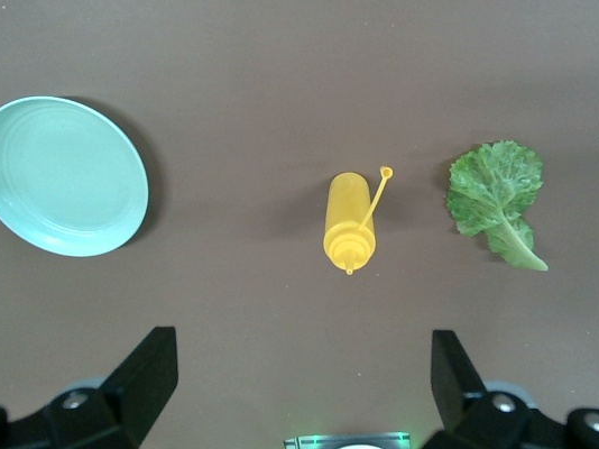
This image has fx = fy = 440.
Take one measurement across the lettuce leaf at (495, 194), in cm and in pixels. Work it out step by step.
Actual size ≈ 13.6 cm
Edges: (493, 144), (498, 253)
Apparent size = √((498 − 493)² + (253 − 144)²) = 109 px
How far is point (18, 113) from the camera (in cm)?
48.5
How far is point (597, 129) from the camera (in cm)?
49.6
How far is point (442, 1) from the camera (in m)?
0.450
